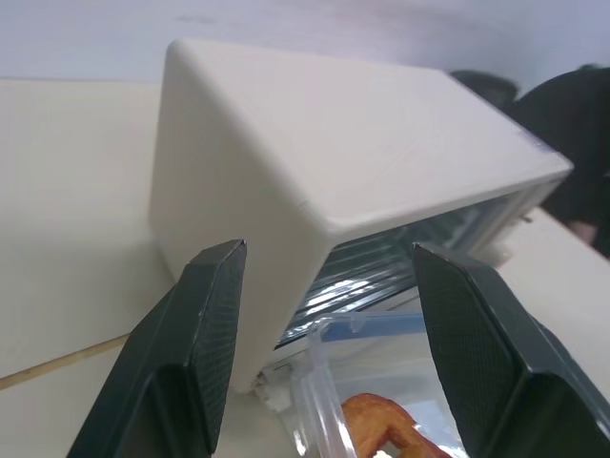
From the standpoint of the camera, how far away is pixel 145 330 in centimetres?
6.5

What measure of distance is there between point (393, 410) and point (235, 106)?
0.223 meters

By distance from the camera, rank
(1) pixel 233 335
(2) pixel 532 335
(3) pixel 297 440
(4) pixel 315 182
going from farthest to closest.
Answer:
(3) pixel 297 440 > (4) pixel 315 182 > (1) pixel 233 335 > (2) pixel 532 335

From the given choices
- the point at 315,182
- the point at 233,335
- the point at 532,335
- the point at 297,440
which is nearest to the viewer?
the point at 532,335

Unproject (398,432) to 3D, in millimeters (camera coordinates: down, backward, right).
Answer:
(138, -253, 64)

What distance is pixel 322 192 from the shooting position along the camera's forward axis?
15.5cm

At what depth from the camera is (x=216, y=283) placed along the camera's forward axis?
0.074 metres

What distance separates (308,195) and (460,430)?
9.9 cm

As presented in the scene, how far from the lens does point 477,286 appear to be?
70 millimetres

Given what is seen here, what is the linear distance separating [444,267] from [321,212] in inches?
2.79

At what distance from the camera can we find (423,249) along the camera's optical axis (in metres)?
0.097

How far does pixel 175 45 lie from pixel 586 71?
1.008 metres

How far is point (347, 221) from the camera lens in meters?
0.147

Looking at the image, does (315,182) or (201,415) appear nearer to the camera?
(201,415)

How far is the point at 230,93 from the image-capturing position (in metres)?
0.188

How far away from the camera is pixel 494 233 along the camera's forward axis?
380mm

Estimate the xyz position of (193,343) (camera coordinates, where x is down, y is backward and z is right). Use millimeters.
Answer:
(18, -61, -18)

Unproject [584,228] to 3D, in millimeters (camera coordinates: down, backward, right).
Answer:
(-4, -813, 613)

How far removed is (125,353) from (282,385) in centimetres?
22.6

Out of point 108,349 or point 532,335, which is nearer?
point 532,335

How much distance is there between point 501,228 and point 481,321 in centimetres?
35.5

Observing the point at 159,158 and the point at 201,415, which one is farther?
the point at 159,158

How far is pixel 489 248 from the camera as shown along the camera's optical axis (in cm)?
40.3
